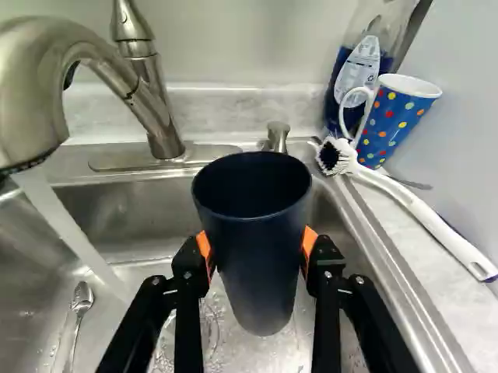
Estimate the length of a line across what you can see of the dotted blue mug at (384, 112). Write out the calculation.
Physical size ~ 11.3 cm
Edge pixels: (354, 87), (409, 133)
Size in pixels = sqrt((409 - 354)**2 + (133 - 87)**2) = 72 px
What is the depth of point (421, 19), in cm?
28.6
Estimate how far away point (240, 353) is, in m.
0.33
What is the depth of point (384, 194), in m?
0.32
